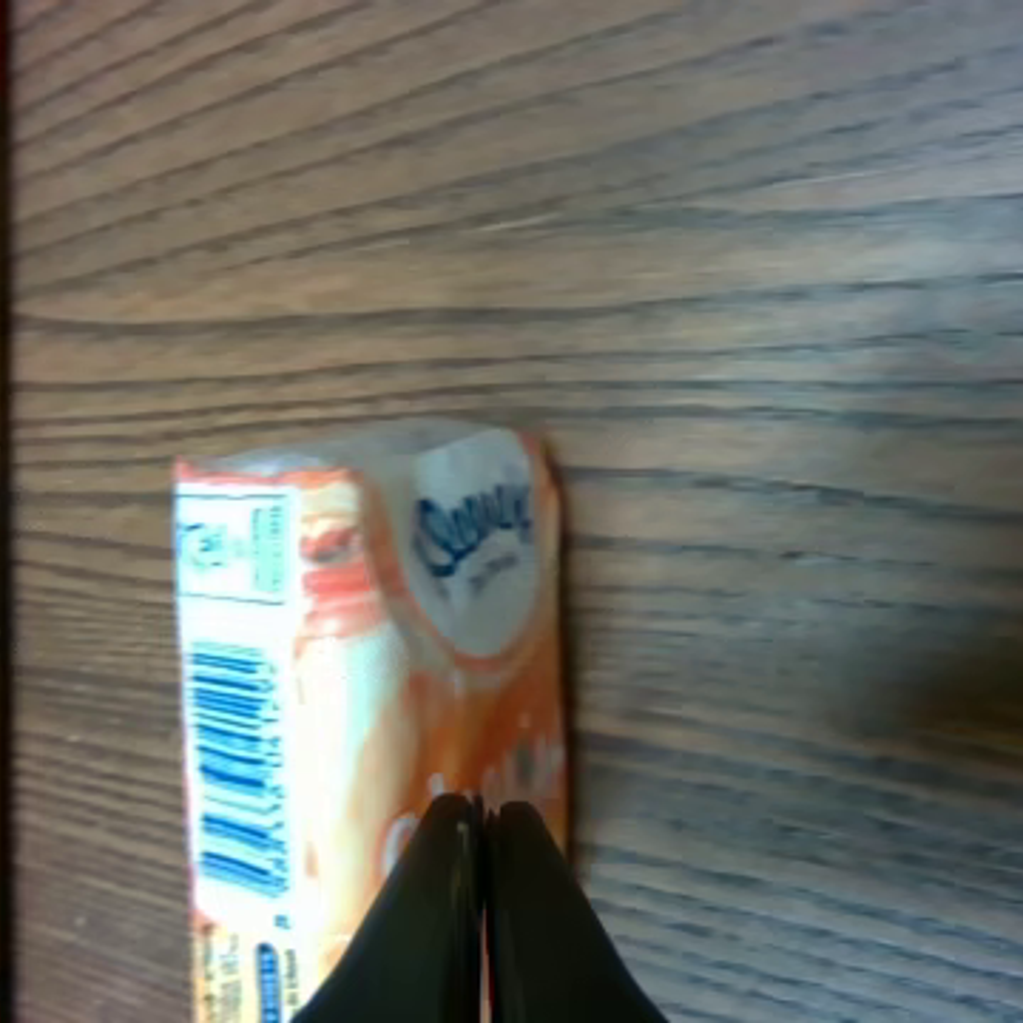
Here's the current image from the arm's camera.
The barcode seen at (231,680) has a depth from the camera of 0.094 metres.
